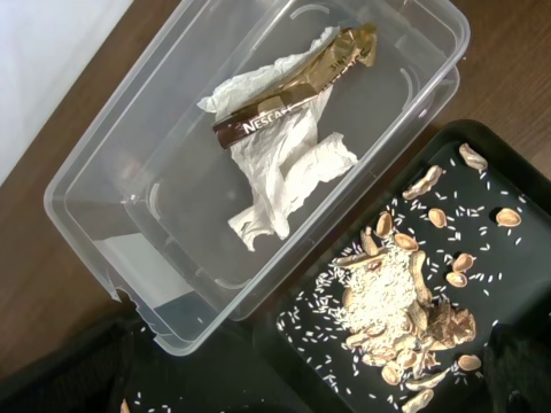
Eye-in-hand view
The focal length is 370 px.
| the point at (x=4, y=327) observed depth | 48.2 centimetres. |
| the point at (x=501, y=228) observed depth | 30.4 centimetres. |
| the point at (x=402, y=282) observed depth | 32.8 centimetres. |
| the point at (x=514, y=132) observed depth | 30.1 centimetres. |
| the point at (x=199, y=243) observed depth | 39.4 centimetres. |
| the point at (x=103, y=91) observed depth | 43.8 centimetres. |
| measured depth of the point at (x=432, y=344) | 31.9 centimetres. |
